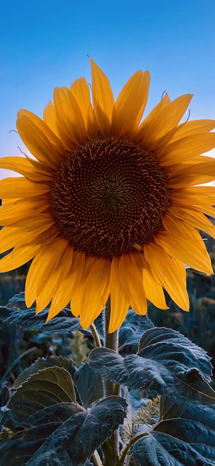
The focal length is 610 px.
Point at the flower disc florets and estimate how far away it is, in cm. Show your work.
Position in the image: (108, 196)
Edge pixels: (76, 248), (140, 147)
Span in pixels = √((140 - 76)² + (248 - 147)²) = 120 px
Real span ≈ 12.3 cm
Distance from the camera = focal length · real span / span in pixels = 610 · 12.3 / 120 = 62.5 cm
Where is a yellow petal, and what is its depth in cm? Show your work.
Position in the image: (101, 99)
Edge pixels: (90, 58), (107, 135)
Span in pixels = √((107 - 90)² + (135 - 58)²) = 79 px
Real span ≈ 7.7 cm
Distance from the camera = focal length · real span / span in pixels = 610 · 7.7 / 79 = 59.5 cm
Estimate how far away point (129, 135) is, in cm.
61.3
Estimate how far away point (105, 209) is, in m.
0.625
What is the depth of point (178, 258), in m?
0.598
